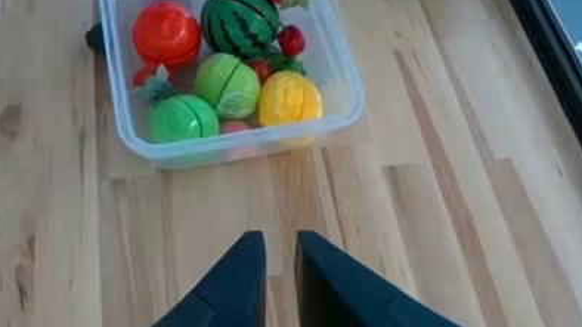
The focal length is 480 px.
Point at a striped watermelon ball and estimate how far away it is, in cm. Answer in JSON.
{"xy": [240, 15], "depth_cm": 38.0}
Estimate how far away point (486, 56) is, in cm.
47.2
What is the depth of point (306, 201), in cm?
38.6
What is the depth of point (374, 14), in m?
0.485
